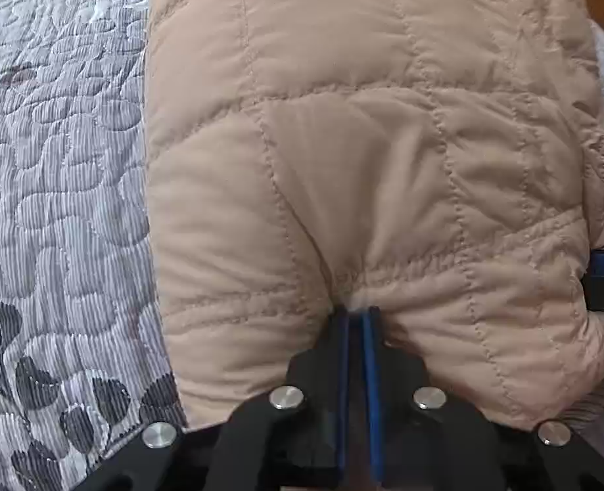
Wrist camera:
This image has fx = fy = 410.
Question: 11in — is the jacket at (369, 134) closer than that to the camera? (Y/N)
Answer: Y.

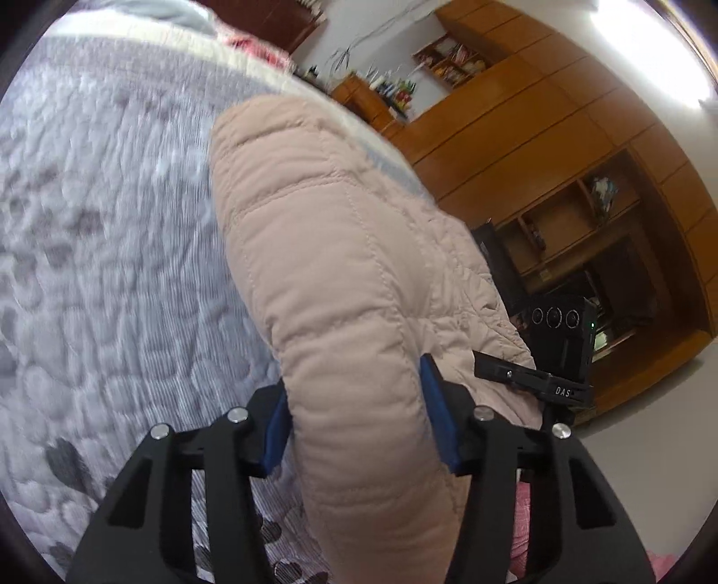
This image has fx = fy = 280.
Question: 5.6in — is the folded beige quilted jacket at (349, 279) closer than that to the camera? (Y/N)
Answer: Y.

